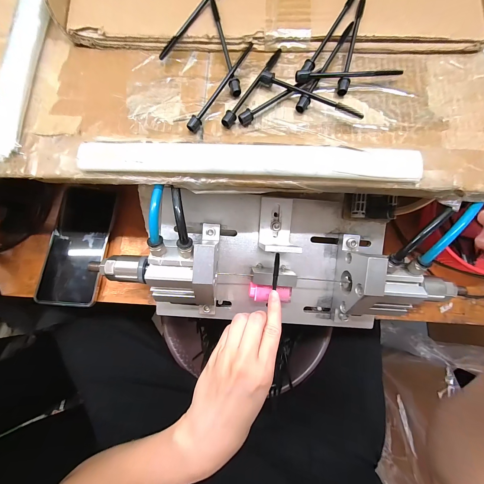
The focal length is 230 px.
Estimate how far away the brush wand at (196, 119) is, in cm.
21.6
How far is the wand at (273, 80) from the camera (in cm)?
21.3
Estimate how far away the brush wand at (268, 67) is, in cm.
21.8
